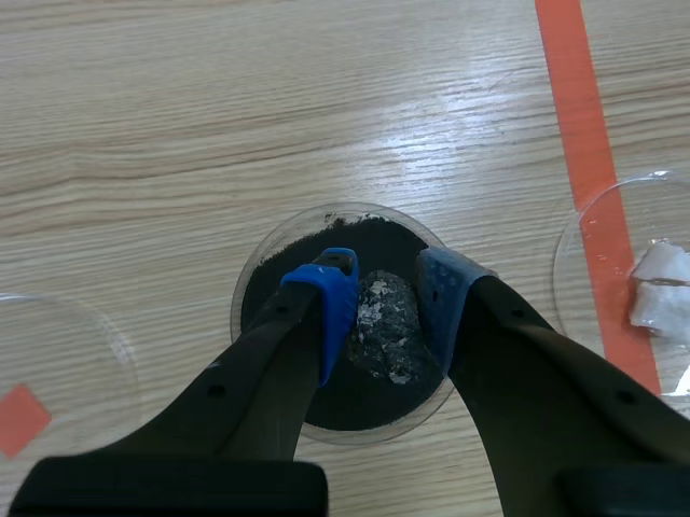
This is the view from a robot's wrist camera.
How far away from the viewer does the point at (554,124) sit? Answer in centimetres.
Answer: 18.4 centimetres
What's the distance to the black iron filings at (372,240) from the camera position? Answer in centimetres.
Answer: 17.3 centimetres
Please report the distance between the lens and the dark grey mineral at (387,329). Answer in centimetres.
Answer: 14.0 centimetres
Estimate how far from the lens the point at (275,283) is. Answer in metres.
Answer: 0.171 metres
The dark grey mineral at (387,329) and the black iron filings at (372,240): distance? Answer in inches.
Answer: 1.8 inches
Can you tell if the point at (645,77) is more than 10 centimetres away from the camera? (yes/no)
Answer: yes
